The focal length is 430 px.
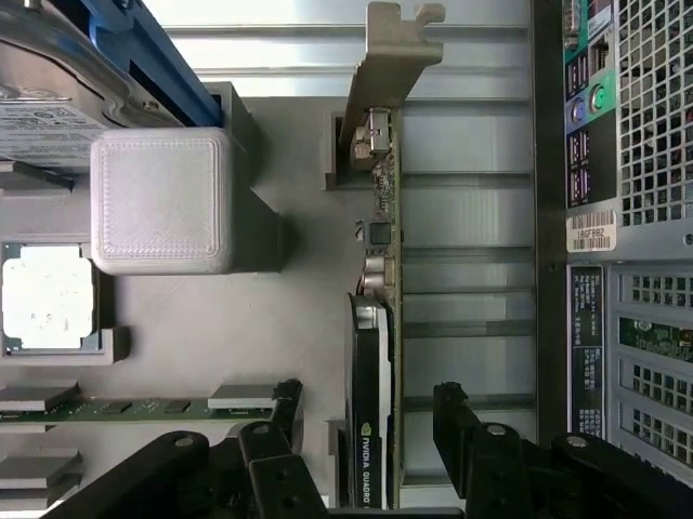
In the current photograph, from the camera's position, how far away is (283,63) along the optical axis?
228 mm

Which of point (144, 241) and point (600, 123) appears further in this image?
point (600, 123)

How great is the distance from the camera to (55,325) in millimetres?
205

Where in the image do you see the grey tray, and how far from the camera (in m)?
[217, 336], 0.223 m

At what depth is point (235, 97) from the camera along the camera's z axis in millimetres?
189

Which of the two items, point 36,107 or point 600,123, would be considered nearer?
point 36,107

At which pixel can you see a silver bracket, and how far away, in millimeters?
[387, 66], 109 millimeters

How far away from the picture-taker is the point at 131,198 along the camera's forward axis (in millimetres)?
81

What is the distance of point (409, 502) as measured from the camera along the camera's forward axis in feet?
0.753

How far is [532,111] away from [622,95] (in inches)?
1.85

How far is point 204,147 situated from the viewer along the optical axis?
81 millimetres

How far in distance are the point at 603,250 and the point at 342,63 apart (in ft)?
0.522

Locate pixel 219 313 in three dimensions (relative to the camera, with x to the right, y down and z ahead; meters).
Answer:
(-0.066, 0.025, 0.223)

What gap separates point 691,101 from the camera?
137mm

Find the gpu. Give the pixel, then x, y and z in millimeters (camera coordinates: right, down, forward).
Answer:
[380,271], at (13, 2, 153)

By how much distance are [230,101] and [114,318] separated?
0.415 feet

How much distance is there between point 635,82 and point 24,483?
0.315 metres

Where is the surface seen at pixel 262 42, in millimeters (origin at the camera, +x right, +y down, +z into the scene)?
(-45, -120, 228)

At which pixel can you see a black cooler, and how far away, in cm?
[367,390], 14.7 cm

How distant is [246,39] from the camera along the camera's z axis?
228 millimetres
